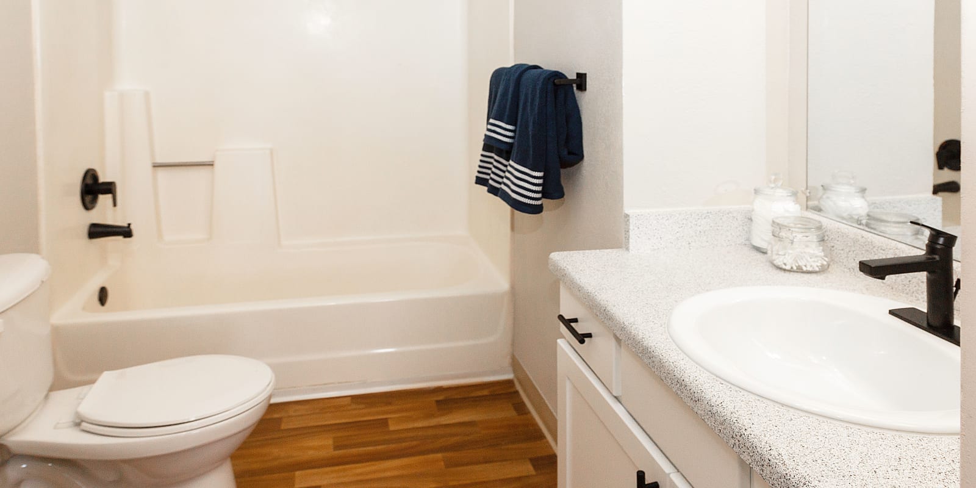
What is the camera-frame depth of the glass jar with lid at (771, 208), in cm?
158.4
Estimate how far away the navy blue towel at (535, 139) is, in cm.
196.5
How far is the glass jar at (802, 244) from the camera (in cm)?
142.1
